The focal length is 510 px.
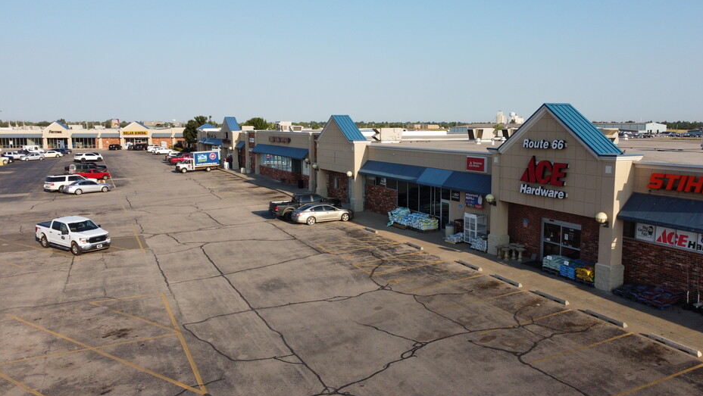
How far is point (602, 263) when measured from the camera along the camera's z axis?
19.8 m

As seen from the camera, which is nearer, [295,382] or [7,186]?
[295,382]

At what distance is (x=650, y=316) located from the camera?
17.1 metres

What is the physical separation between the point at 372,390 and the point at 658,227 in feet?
42.1

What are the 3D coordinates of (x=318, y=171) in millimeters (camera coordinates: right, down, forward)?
(-2898, -2342, 44733)

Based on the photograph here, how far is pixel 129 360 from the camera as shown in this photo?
47.9 feet

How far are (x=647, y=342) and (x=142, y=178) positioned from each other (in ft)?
188

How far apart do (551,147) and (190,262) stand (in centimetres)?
1765

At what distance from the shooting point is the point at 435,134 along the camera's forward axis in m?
57.9

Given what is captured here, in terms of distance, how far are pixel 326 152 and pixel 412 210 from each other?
12.0 meters

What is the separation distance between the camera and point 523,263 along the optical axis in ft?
77.8

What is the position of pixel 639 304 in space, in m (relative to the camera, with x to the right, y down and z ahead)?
(10.53, 3.87, 18.34)

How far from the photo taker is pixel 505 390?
41.4ft

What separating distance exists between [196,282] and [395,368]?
1121cm

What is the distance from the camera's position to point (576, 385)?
12823mm

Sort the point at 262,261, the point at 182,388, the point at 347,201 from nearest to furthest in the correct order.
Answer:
the point at 182,388 < the point at 262,261 < the point at 347,201

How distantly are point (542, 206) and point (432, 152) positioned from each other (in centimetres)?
949

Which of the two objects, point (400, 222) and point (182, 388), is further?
point (400, 222)

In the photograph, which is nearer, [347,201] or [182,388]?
[182,388]

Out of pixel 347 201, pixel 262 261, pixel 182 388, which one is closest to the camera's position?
pixel 182 388

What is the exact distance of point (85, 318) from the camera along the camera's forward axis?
1783 cm

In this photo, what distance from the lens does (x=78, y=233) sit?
26355 mm

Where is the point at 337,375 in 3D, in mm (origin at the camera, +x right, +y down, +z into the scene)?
(-370, 4745, 13526)
